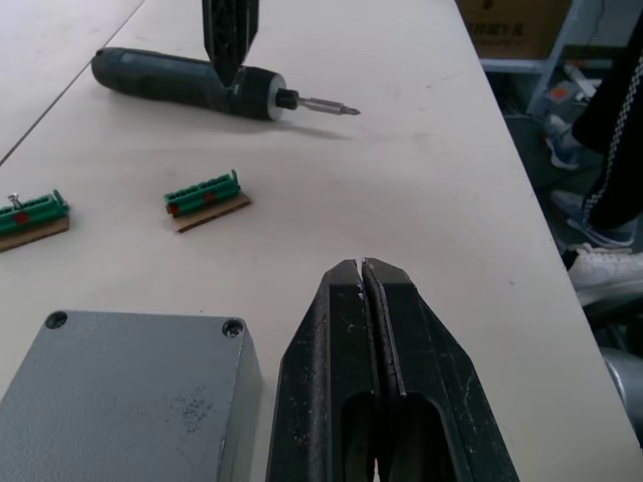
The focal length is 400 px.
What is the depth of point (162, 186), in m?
0.276
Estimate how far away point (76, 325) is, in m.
0.147
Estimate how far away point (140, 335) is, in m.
0.145
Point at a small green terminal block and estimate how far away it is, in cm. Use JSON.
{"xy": [197, 196], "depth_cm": 25.1}
